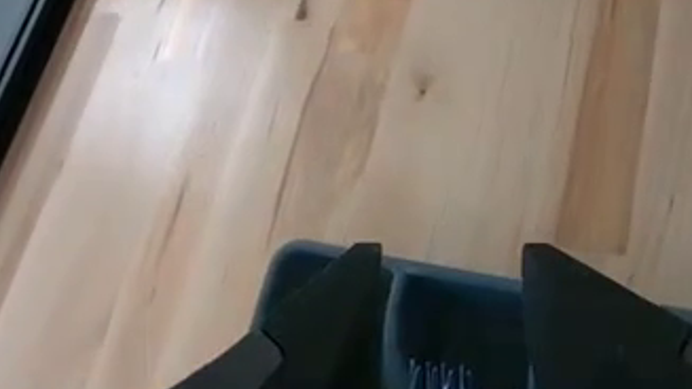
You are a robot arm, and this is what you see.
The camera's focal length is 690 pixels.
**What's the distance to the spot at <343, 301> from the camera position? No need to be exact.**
84mm.

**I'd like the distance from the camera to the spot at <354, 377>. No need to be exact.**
75mm or so.

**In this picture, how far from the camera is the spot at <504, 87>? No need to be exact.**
It's roughly 331mm from the lens.

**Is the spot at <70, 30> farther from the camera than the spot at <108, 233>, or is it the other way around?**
Probably the spot at <70, 30>.

